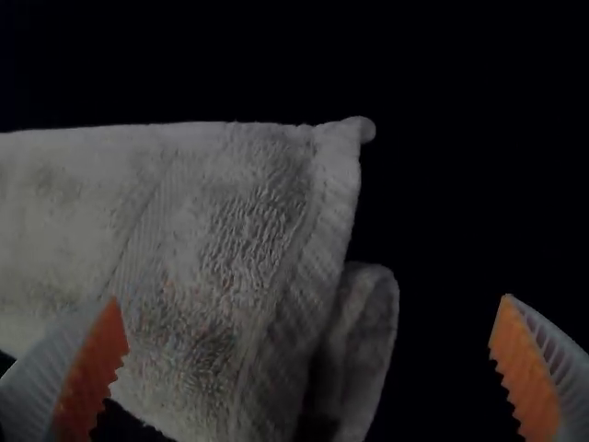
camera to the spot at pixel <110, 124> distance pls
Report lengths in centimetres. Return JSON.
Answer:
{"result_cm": 22.3}
